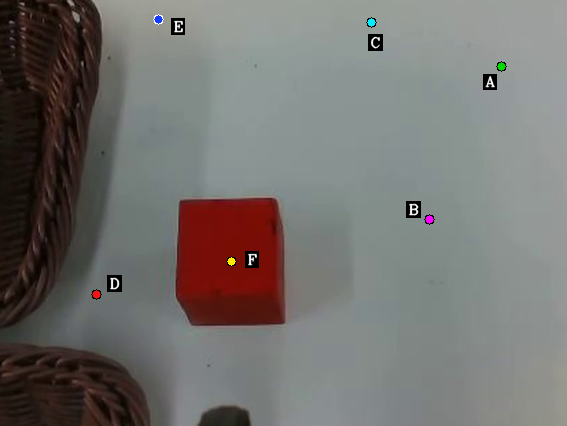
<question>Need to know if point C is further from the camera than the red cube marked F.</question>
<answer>yes</answer>
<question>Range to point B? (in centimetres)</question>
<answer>Roughly 44.7 centimeters from the viewpoint.</answer>
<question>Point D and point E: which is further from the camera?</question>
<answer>Point E is further away.</answer>
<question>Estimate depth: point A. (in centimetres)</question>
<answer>Its depth is about 48.6 centimeters.</answer>
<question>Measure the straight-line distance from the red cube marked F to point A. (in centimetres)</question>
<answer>Around 20.8 centimeters.</answer>
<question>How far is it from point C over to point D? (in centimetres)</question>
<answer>Just about 22.7 centimeters.</answer>
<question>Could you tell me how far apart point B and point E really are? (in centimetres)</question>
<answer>They're about 20.7 centimeters apart.</answer>
